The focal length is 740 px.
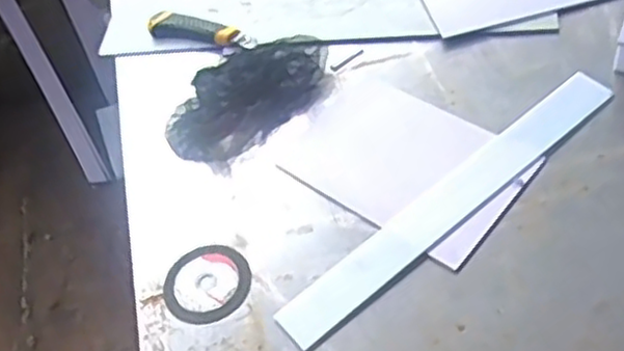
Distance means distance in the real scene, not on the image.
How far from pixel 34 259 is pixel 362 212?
1.222m

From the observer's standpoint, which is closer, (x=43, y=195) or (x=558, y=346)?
(x=558, y=346)

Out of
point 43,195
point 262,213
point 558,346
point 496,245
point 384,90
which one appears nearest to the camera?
point 558,346

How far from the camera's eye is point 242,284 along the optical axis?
0.763 m

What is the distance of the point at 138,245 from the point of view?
806 mm

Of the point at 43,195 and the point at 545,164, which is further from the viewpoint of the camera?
the point at 43,195

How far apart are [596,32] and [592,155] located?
0.729ft

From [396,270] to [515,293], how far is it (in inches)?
4.63

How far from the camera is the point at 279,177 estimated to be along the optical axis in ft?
2.757

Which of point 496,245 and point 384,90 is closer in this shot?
point 496,245

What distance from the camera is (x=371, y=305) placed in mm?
718

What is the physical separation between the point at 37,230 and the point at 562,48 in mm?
1389

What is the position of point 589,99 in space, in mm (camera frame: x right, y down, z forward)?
(313, -86, 825)

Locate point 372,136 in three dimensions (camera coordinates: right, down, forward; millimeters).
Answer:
(72, -46, 878)

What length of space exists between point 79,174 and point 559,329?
149.9 centimetres

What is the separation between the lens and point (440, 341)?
2.251ft

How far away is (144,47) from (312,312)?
474 millimetres

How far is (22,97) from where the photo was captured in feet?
6.678

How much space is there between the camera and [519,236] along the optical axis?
740 millimetres

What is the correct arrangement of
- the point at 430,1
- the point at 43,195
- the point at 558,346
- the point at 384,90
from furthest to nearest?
1. the point at 43,195
2. the point at 430,1
3. the point at 384,90
4. the point at 558,346

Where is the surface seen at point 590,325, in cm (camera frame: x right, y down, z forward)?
(25.5, 13.7, 66.9)

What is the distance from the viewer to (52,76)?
1.834m

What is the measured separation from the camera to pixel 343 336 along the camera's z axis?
2.301 feet
